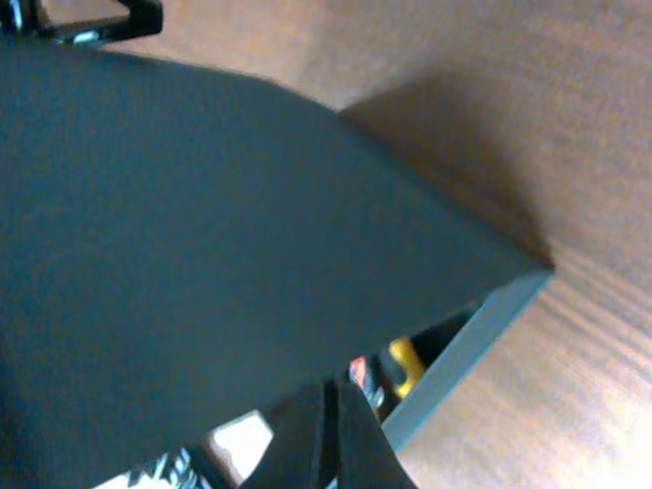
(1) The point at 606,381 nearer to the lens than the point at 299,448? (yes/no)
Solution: no
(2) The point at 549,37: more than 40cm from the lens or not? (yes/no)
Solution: no
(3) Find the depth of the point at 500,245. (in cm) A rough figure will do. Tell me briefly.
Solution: The range from the camera to the point at 500,245 is 25cm.
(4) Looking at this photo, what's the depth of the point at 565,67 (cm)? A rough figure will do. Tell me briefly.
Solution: In this image, the depth of the point at 565,67 is roughly 25cm.
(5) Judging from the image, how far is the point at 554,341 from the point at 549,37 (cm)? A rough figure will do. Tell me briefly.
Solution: Taking depth into account, the point at 554,341 and the point at 549,37 are 18cm apart.
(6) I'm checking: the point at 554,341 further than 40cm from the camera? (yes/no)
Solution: no
